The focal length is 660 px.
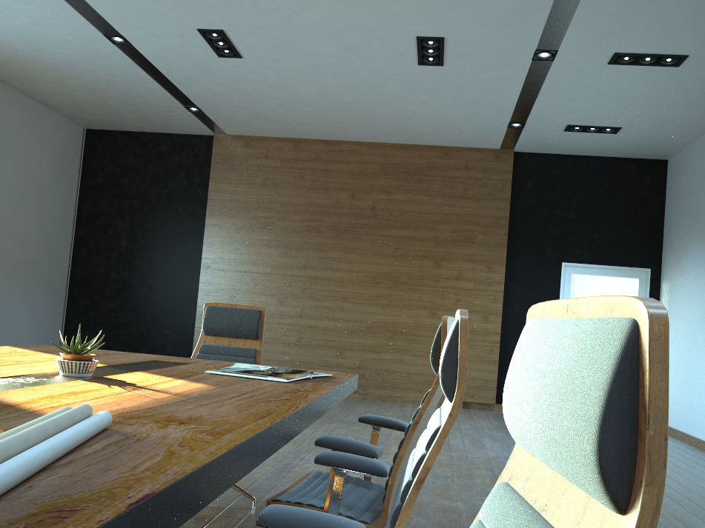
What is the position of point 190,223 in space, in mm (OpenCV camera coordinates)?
(-2438, -613, 9969)

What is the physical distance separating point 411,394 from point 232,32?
5.34 m

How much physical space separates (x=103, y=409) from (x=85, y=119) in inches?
360

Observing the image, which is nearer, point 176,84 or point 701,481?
point 701,481

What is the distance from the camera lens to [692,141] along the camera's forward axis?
27.3 ft

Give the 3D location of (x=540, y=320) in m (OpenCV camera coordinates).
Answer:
(0.26, 0.08, 0.90)

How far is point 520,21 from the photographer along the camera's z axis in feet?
18.3

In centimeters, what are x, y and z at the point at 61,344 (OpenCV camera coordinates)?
(-443, 123, 1000)

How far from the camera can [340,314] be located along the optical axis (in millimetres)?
9447

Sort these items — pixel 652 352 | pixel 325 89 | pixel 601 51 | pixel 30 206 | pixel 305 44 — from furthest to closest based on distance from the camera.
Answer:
pixel 30 206 > pixel 325 89 > pixel 305 44 > pixel 601 51 > pixel 652 352

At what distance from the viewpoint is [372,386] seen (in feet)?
30.5

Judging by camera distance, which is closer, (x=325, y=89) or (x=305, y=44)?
(x=305, y=44)

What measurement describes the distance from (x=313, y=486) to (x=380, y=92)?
5.81 meters

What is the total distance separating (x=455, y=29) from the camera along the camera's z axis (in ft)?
19.2

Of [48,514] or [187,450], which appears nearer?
[48,514]

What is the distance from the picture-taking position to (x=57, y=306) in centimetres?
990

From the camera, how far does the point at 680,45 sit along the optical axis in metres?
5.75

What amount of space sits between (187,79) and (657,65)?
5.02 m

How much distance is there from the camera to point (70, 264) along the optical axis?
33.2ft

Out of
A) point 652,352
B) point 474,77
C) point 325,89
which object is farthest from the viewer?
point 325,89

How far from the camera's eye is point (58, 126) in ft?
31.7

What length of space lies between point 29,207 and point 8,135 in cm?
102

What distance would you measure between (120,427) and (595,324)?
1107mm
